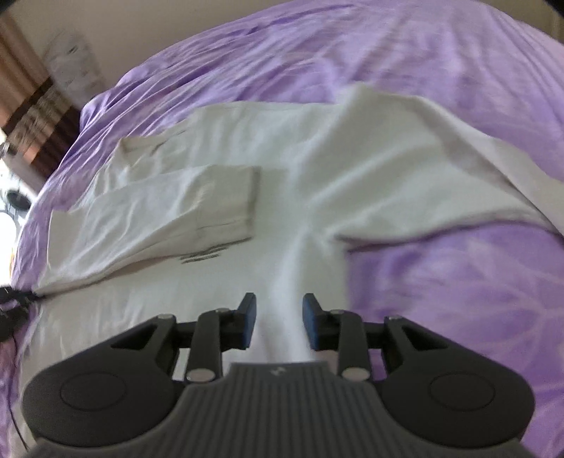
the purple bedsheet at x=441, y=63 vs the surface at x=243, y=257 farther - The purple bedsheet at x=441, y=63
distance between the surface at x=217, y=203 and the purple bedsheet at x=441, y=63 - 374 mm
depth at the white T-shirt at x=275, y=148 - 281 mm
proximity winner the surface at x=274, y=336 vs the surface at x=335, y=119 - The surface at x=274, y=336
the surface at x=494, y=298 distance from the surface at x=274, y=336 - 164 mm
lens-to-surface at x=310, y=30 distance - 462 mm
